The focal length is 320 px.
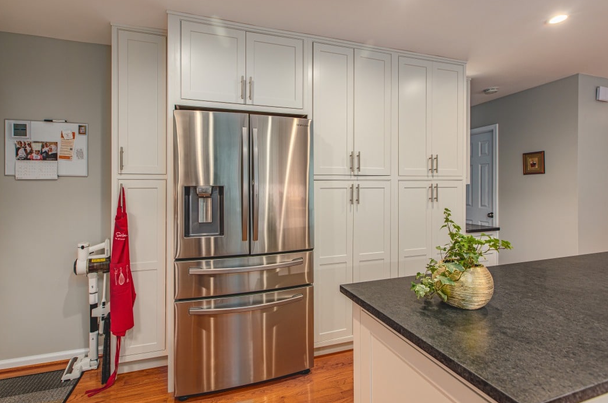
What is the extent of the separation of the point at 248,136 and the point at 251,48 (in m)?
0.69

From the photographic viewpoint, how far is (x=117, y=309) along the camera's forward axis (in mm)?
2154

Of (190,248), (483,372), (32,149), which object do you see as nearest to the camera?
(483,372)

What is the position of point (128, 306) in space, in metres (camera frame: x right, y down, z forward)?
(-1.19, 0.72, 2.19)

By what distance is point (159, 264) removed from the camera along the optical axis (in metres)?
2.38

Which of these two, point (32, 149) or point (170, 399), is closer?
point (170, 399)

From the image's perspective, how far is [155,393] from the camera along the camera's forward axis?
83.1 inches

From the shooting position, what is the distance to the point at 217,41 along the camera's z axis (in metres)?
2.19

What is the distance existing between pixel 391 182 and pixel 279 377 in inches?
68.5

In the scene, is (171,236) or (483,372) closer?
(483,372)

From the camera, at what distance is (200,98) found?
7.06 feet

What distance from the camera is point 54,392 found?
211 centimetres

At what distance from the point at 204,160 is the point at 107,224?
122 cm

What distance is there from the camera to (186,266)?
2002 mm

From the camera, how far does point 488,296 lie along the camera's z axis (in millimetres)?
1040

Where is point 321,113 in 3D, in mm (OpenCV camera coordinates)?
(138, -685, 2487)

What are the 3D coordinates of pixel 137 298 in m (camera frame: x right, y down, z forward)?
(-1.21, 0.71, 2.34)

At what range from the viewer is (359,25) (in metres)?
2.32

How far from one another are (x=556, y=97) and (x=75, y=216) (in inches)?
189

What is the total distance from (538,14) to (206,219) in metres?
2.62

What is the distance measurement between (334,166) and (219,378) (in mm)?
1685

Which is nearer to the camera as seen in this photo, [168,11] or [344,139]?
[168,11]

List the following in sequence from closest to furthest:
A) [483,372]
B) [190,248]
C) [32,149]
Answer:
[483,372] < [190,248] < [32,149]
